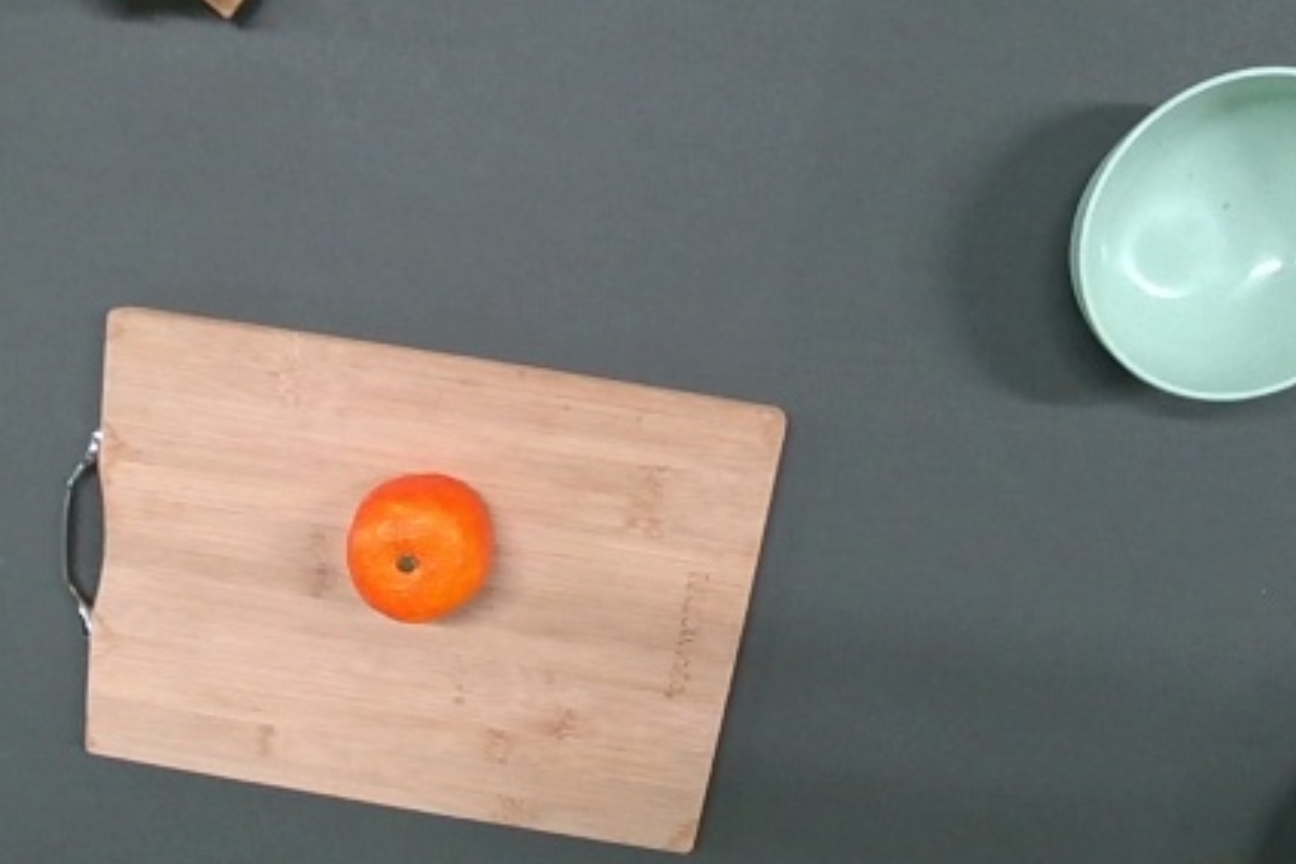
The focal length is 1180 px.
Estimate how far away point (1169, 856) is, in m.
0.620
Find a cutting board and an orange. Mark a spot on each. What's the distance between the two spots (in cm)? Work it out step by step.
Cutting board: at (558, 707), depth ≈ 60.6 cm
Orange: at (424, 530), depth ≈ 53.0 cm
Gap across the image ≈ 11.0 cm
Depth gap = 60.6 − 53.0 = 7.6 cm
Total distance = √(gap across the image² + depth gap²) = √(11.0² + 7.6²) = 13.4 cm
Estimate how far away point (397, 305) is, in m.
0.572
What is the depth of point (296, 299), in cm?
57.4
